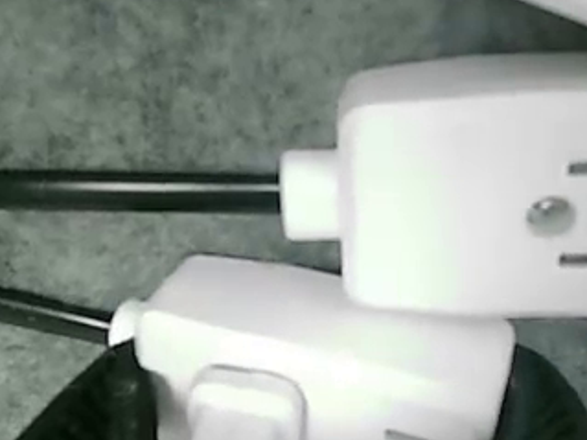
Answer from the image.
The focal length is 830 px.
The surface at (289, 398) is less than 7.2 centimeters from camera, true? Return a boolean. false
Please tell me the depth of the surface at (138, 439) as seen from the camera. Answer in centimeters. 11.9
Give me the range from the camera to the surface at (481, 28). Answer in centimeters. 11.7
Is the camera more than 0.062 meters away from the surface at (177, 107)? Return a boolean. true
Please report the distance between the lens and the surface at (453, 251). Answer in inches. 4.5
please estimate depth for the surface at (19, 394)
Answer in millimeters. 153
